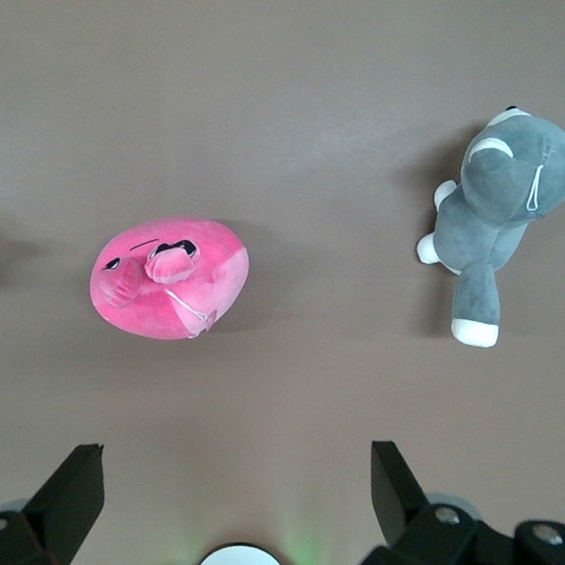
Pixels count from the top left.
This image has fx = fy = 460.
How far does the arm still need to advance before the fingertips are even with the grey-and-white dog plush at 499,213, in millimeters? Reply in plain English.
Along the gripper's pointing direction, the grey-and-white dog plush at 499,213 lies ahead of the fingertips by 340mm.
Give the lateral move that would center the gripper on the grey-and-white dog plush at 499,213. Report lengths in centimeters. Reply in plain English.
For the fingers to line up with the grey-and-white dog plush at 499,213, the hand should shift 26.6cm right.
